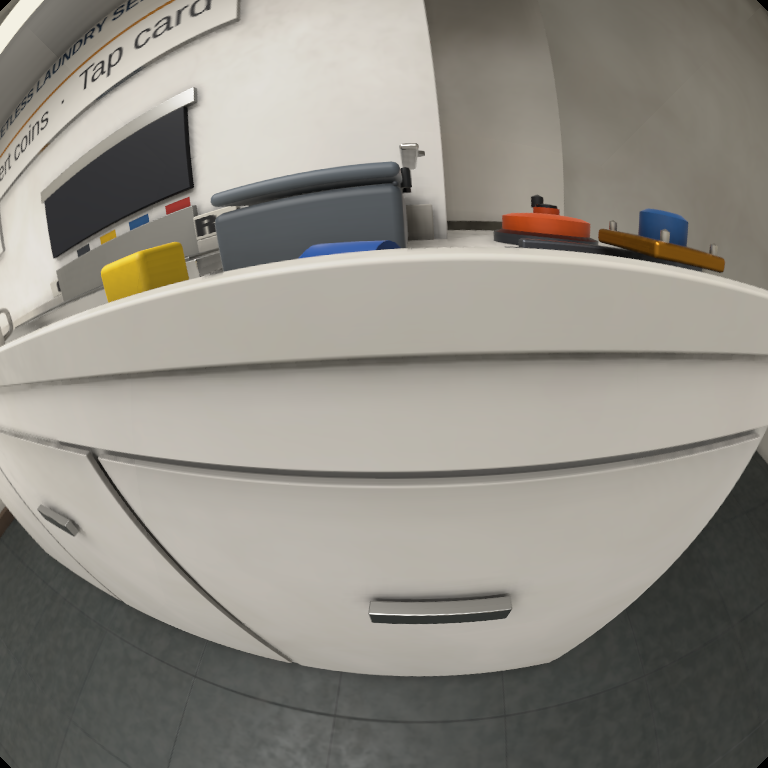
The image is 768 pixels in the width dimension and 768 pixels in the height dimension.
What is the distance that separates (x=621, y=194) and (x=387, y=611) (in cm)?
111.4

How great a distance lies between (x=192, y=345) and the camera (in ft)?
0.308

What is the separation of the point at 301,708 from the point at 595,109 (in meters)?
1.795

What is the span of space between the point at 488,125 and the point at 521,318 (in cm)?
68.8

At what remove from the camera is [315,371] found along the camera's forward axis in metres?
0.107

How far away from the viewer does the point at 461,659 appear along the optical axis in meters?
0.434

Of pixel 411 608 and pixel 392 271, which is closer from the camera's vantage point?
pixel 392 271

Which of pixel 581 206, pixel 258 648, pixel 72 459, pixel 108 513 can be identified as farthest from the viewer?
pixel 581 206

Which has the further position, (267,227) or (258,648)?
(258,648)

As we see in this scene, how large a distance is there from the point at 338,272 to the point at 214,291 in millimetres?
39

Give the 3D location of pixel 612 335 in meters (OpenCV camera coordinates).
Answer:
(0.070, -0.015, 0.081)

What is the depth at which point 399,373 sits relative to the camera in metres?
0.105

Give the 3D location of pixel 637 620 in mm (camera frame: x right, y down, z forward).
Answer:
(754, 703, 558)

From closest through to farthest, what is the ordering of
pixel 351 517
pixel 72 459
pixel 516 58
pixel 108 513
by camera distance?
pixel 351 517 < pixel 72 459 < pixel 108 513 < pixel 516 58

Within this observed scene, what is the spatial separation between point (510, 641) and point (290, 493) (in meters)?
0.459

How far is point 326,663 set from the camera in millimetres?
523

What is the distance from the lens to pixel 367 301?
8.3 centimetres

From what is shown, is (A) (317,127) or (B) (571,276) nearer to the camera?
(B) (571,276)

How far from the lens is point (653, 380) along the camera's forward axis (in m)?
0.097

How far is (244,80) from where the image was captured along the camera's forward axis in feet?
0.965

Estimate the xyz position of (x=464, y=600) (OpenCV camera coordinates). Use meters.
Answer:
(0.078, 0.211, 0.258)

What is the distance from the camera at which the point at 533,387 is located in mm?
103

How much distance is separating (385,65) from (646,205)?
887 mm
